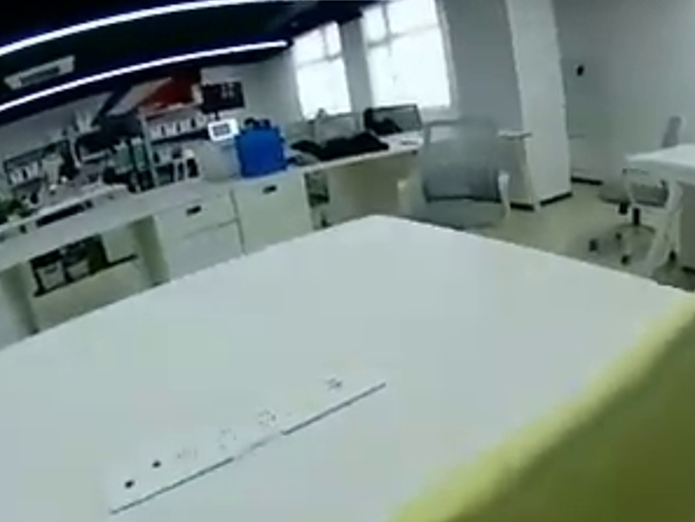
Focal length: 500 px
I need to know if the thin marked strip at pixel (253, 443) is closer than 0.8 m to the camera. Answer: Yes.
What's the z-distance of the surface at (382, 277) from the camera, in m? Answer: 0.78 m.
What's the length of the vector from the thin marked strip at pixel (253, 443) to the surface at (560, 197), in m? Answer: 4.80 m.
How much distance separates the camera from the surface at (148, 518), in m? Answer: 0.34 m.
